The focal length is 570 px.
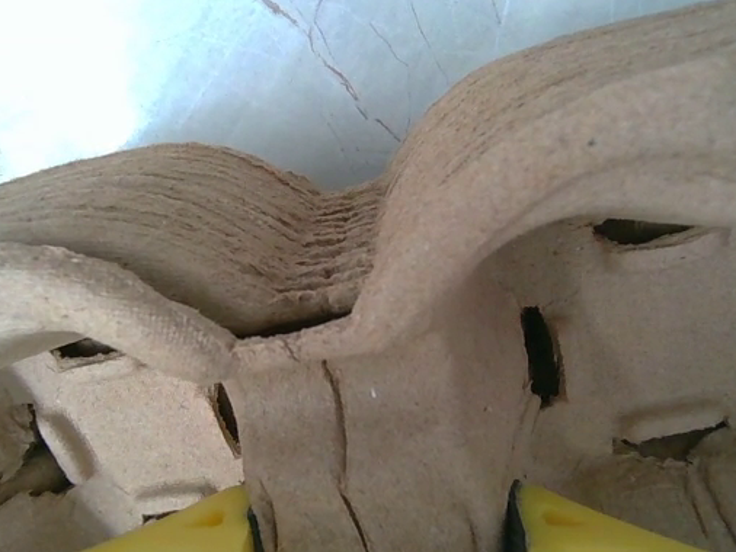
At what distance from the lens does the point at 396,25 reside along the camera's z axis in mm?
141

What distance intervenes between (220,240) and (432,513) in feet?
0.152

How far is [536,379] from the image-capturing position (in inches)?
4.24

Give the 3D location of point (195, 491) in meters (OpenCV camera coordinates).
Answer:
(-0.039, 0.048, 0.126)

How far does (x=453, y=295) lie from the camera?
7.1 centimetres

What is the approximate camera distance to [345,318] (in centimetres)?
6.4

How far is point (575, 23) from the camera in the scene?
5.45 inches

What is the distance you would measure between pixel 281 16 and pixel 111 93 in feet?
0.160

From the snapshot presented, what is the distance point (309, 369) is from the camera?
6.8 cm

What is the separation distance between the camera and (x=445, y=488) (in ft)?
0.235

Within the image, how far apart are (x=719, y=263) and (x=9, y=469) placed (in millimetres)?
144

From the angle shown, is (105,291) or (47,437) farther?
(47,437)

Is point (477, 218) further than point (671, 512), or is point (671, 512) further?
point (671, 512)

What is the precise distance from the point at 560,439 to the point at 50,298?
9.4 cm

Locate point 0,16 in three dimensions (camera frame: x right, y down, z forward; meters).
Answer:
(-0.090, -0.064, 0.145)

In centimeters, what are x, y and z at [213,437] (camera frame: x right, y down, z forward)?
(-3.3, 3.4, 12.0)

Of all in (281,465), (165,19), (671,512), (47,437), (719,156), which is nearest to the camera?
(719,156)

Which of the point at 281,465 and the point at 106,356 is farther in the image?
the point at 106,356

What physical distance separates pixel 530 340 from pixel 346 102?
0.079m

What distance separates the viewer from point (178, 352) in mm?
64

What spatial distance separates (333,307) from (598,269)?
0.171 feet

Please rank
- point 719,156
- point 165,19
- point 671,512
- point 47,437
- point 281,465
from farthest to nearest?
1. point 165,19
2. point 47,437
3. point 671,512
4. point 281,465
5. point 719,156

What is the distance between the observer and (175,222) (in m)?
0.079
